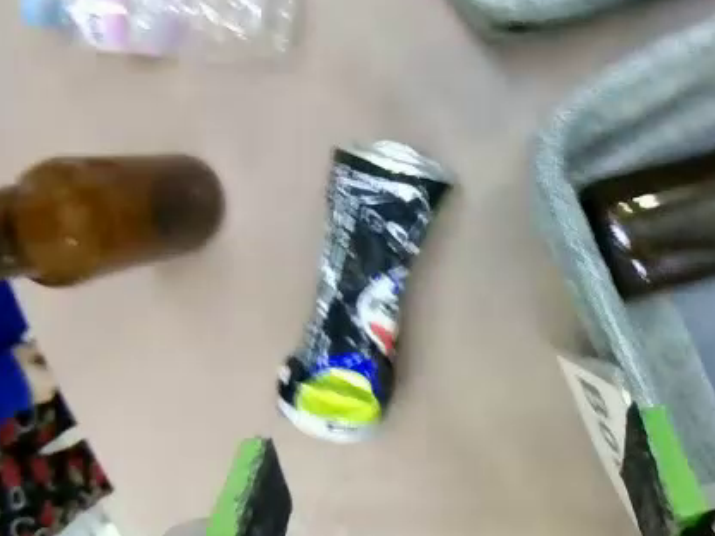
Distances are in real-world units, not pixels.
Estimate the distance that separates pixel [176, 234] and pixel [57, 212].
around 7.8 cm
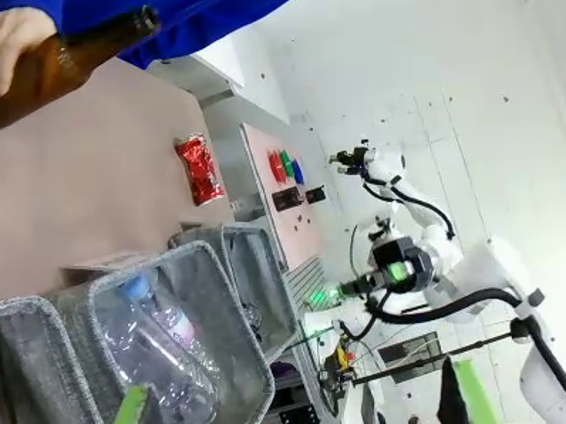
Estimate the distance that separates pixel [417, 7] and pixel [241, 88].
around 184.2 cm
